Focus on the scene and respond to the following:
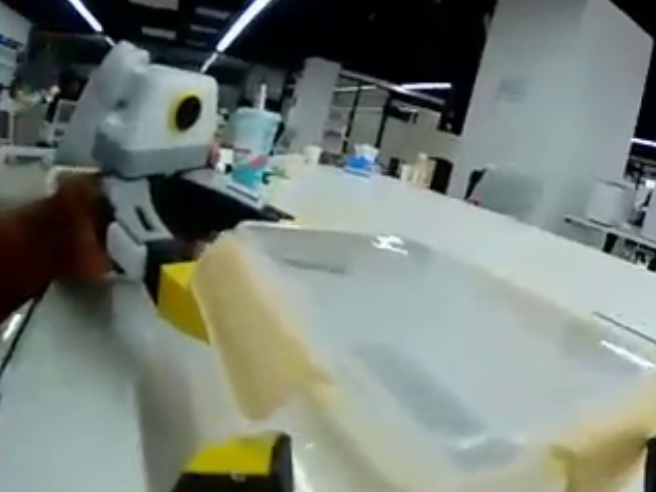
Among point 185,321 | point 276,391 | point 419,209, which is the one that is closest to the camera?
point 276,391

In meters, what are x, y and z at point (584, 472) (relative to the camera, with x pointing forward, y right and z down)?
(0.081, 0.057, 0.056)

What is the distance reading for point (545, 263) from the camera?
718 millimetres

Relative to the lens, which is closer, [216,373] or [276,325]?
[276,325]

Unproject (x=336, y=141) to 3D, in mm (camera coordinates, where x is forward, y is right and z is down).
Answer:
(5988, 76, -1443)

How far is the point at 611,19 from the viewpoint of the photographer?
8.578 feet

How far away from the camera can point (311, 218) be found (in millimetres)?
714

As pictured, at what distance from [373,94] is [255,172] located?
5.21 m

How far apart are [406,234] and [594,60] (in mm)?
3032

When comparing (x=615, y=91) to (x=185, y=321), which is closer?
(x=185, y=321)

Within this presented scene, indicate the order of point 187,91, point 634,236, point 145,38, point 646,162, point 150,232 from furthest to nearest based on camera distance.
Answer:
point 145,38 > point 646,162 > point 634,236 > point 187,91 > point 150,232

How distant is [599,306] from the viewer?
1.584 feet

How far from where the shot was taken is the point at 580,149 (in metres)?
2.82

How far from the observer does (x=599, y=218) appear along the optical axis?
2.45 meters

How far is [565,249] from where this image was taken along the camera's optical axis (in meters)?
0.96

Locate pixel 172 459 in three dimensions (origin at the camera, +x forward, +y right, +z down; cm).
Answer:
(16.3, -7.3, 8.7)

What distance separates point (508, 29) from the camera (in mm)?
3221

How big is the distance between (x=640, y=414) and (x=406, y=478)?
70 mm

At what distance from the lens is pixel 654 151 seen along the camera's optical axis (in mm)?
4622

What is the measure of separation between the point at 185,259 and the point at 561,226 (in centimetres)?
326.6

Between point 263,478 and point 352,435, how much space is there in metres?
0.02

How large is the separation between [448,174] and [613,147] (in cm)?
155.2

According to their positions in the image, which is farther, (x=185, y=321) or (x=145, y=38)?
(x=145, y=38)
